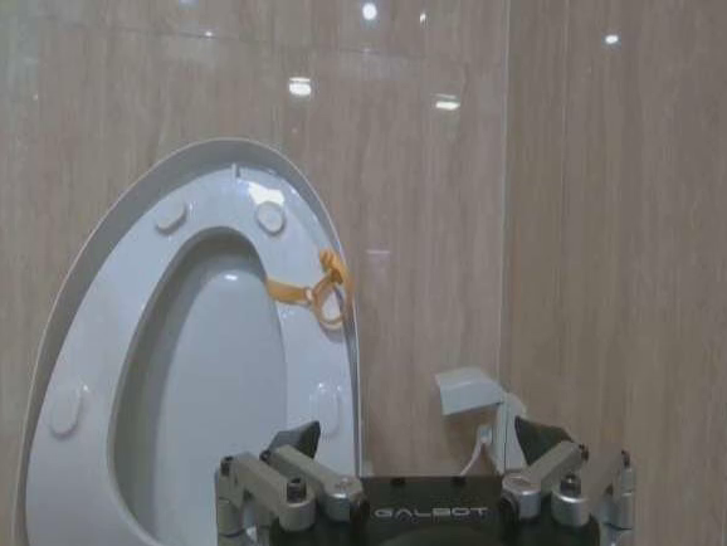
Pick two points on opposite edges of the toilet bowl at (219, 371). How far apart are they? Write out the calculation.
Real span ≈ 38.5 cm
Edge pixels: (35, 371), (357, 371)
Span in pixels = 357 − 35 = 322 px
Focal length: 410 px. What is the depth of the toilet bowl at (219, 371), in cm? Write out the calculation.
Distance from the camera = focal length × real span ÷ span in pixels = 410 × 38.5 ÷ 322 = 49.0 cm
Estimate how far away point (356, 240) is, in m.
0.837
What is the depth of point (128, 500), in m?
0.484
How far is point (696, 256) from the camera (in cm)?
34.3
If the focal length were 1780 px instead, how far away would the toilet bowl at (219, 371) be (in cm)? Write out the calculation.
Distance from the camera = focal length × real span ÷ span in pixels = 1780 × 38.5 ÷ 322 = 212.8 cm
